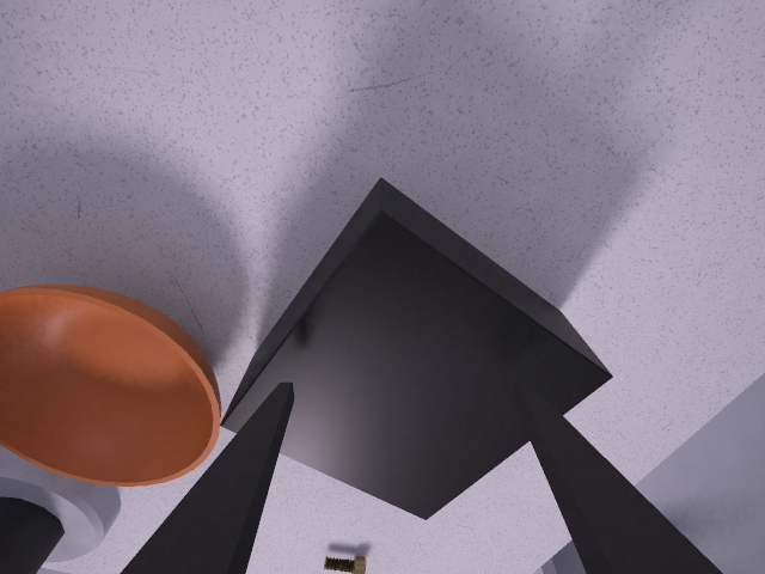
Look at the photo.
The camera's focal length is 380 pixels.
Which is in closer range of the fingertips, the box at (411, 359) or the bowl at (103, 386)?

the box

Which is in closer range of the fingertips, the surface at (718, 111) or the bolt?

the surface at (718, 111)

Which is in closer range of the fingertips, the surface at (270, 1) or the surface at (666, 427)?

the surface at (270, 1)

